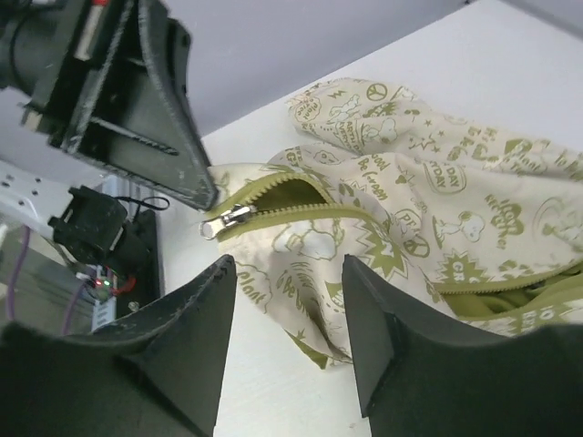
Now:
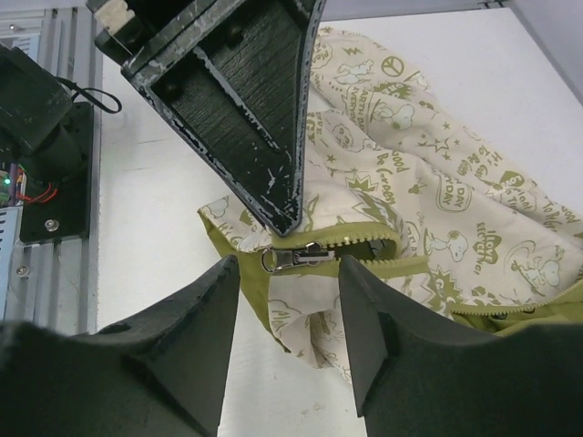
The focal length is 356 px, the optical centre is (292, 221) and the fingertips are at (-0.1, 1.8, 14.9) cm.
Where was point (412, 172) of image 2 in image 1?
[393, 166]
